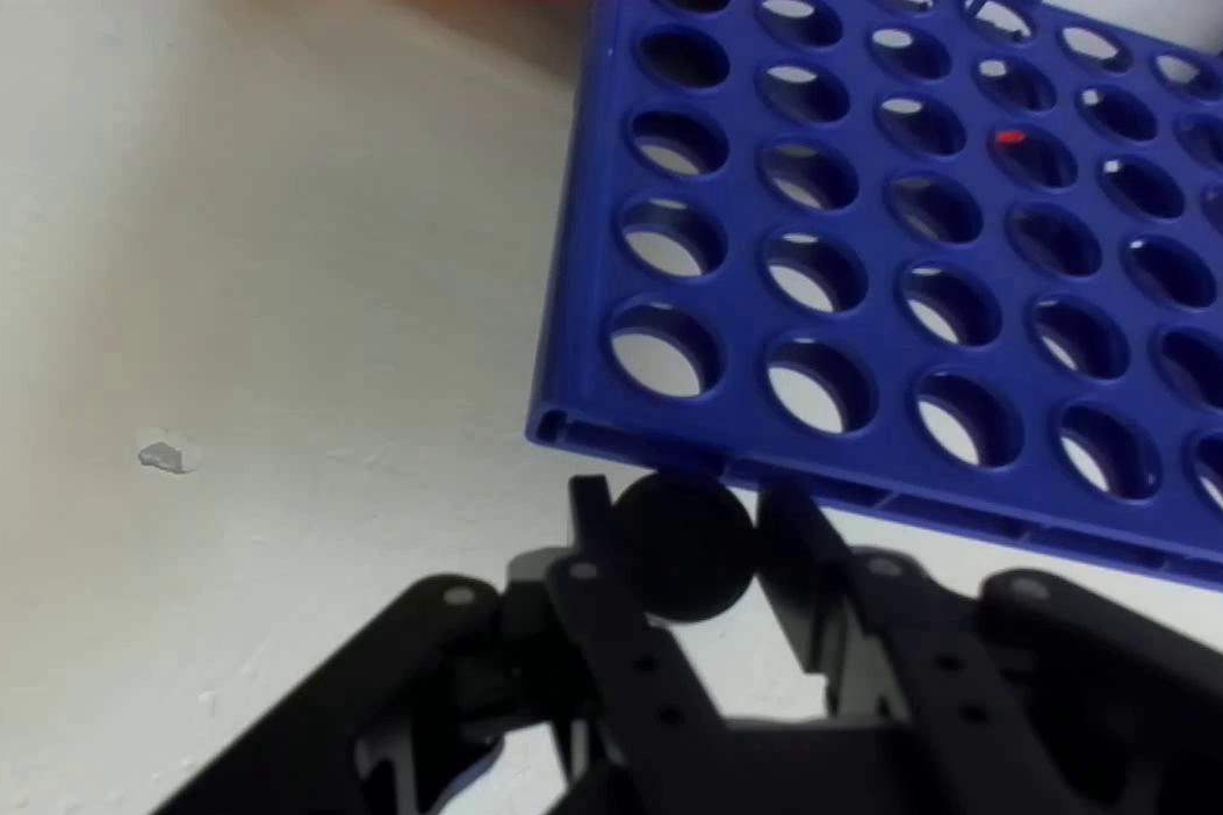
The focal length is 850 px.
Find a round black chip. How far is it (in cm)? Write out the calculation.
Position in the image: (686, 553)
Edges: (684, 478), (684, 622)
Span in pixels = 622 - 478 = 144 px
Real span: about 2.8 cm
Depth = focal length * real span / span in pixels = 850 * 2.8 / 144 = 16.5 cm
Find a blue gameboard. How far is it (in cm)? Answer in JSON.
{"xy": [743, 367], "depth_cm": 17.5}
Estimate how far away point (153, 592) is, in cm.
23.6
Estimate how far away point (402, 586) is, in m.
0.27
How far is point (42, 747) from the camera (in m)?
0.21
